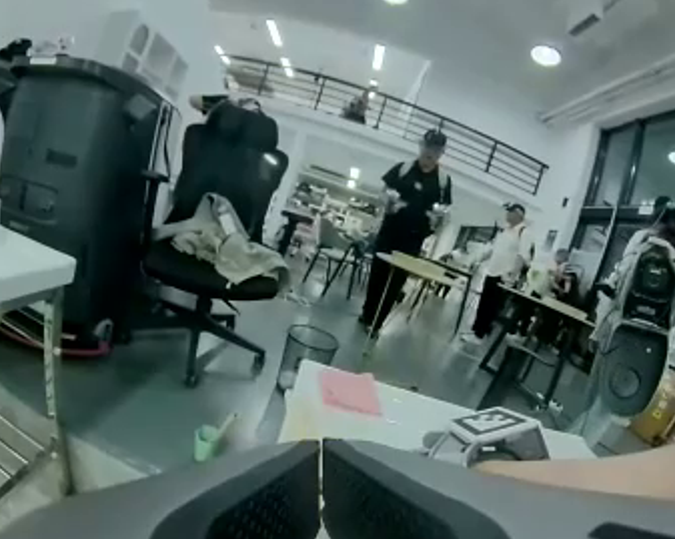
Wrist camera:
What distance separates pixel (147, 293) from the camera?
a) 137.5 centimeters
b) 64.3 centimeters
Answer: a
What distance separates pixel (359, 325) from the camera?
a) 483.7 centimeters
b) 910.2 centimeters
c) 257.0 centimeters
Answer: c
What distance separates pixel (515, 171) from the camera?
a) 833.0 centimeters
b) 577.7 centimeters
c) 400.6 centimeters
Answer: b
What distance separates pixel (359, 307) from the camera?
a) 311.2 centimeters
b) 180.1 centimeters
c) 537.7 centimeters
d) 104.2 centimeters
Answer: a
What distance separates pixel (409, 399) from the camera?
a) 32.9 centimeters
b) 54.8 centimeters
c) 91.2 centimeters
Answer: b
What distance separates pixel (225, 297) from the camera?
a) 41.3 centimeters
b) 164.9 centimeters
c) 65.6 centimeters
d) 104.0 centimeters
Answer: d
